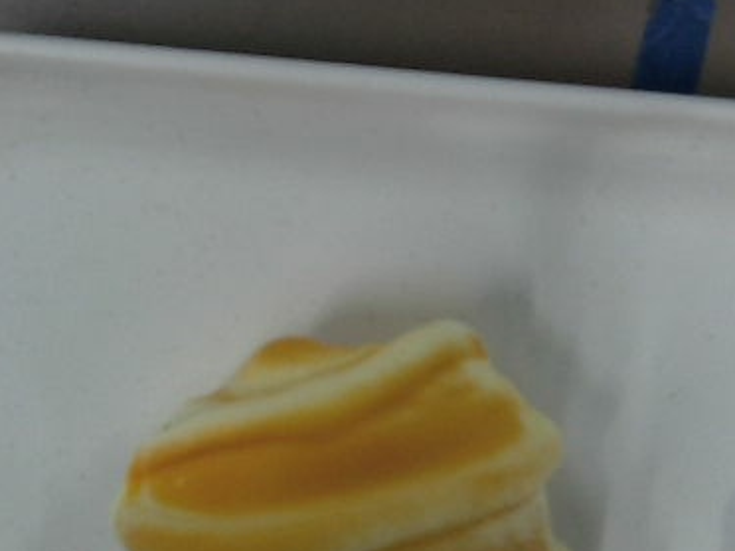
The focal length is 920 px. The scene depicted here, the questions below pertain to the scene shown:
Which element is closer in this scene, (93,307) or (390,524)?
(390,524)

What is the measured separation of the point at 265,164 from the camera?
0.143 m

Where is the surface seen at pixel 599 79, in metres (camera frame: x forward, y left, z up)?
(0.143, -0.035, 0.030)

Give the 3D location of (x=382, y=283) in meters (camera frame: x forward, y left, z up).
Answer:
(0.147, -0.002, -0.001)

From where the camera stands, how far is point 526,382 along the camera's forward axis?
0.495 ft

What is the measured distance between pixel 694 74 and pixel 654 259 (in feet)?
0.095

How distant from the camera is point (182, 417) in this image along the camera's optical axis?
4.99 inches

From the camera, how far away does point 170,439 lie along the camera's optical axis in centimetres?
12.4

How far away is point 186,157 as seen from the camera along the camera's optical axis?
0.143 m

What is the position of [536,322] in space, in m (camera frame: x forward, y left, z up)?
(0.149, -0.027, -0.008)

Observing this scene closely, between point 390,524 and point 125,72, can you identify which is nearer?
point 390,524

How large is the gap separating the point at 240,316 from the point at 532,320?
4.7cm

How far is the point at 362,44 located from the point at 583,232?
0.045 metres

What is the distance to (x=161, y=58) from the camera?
134mm

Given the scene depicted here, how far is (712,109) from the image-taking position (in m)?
0.137

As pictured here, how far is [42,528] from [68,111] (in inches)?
2.81

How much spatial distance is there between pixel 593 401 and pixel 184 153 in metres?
0.077

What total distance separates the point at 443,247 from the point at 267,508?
52 millimetres

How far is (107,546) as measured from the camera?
0.157 meters

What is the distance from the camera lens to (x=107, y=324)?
0.149 m
